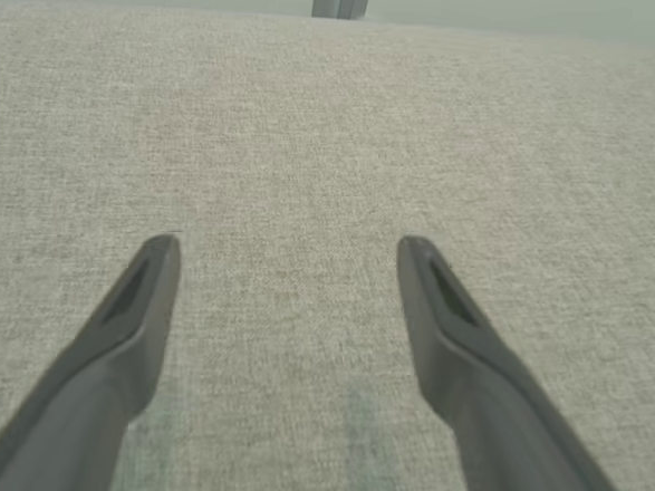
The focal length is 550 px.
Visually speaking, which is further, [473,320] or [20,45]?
[20,45]

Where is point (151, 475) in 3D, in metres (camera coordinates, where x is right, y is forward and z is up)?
(-0.038, 0.114, -0.049)

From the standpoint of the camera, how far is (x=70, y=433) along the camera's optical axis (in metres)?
0.067

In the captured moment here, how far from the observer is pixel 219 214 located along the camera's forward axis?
171 millimetres

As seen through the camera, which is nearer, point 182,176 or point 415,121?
point 182,176

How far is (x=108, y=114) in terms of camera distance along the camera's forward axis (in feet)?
0.658

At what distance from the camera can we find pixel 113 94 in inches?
8.35

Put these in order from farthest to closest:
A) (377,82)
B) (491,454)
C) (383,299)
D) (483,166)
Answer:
1. (377,82)
2. (483,166)
3. (383,299)
4. (491,454)

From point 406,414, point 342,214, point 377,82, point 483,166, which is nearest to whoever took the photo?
point 406,414

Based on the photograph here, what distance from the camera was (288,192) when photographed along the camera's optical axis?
7.28 inches

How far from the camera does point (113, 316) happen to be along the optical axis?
8.3 centimetres

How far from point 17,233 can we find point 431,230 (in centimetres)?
12.9

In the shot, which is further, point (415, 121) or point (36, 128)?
point (415, 121)

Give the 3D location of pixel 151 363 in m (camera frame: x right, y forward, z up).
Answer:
(-0.028, 0.084, -0.019)

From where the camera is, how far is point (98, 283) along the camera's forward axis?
0.471ft

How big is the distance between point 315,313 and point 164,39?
0.598ft

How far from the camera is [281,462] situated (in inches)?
4.80

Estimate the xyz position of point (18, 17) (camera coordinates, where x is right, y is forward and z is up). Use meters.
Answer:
(-0.160, 0.262, 0.119)

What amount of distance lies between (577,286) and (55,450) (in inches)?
6.25

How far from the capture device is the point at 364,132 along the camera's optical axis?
220mm

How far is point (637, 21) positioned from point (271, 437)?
2.637 ft

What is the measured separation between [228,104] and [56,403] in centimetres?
17.1

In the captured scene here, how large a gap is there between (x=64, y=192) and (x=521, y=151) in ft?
0.580
